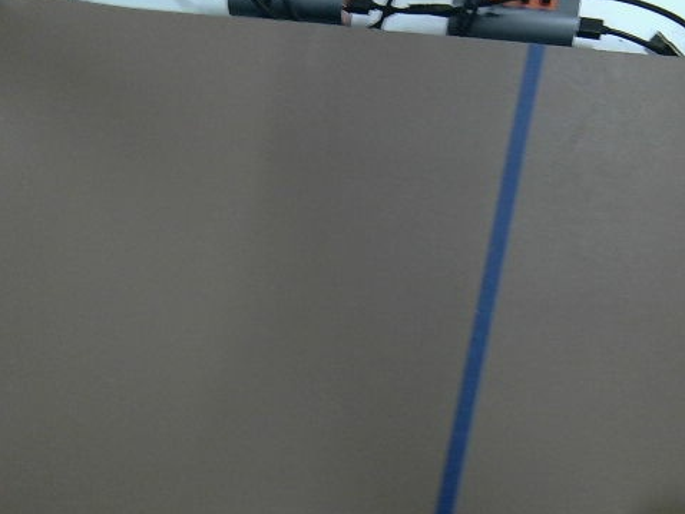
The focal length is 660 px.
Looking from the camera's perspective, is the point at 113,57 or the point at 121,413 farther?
the point at 113,57

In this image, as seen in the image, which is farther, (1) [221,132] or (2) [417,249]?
(1) [221,132]

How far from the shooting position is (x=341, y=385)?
37.6cm

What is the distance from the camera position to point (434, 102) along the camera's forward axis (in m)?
0.399

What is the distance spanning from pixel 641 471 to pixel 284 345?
0.684ft

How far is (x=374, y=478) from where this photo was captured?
1.188 ft

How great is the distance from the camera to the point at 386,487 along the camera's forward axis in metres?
0.360

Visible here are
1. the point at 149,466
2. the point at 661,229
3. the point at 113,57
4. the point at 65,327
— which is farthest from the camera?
the point at 113,57

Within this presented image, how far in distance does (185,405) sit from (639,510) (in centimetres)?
25.9

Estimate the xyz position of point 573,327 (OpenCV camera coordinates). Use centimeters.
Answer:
(12.9, 3.9, 36.0)

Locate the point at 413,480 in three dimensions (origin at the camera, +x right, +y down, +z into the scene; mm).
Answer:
(39, 124, 358)

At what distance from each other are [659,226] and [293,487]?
253mm

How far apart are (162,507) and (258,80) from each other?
26.1cm

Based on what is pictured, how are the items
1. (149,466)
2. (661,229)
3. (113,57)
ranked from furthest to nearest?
(113,57)
(149,466)
(661,229)

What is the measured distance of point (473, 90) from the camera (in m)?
0.396

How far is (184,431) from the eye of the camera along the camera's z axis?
386mm

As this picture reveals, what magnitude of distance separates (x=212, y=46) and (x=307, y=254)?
15.0 cm

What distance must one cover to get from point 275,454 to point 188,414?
0.057m

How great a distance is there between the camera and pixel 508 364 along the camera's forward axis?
36.2cm

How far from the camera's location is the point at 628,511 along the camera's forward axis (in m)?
0.336

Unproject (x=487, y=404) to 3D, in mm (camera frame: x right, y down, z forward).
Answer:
(81, 82, 359)

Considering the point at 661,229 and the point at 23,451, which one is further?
the point at 23,451

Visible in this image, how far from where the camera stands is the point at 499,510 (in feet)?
1.140
